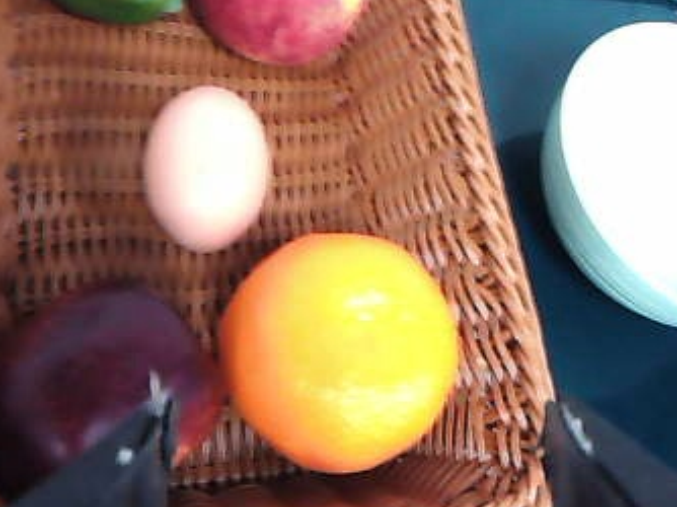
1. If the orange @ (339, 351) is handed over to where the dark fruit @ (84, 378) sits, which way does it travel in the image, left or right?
left
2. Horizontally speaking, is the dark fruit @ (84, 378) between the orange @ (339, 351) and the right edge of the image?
no
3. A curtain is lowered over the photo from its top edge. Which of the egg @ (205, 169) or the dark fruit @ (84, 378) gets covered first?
the egg
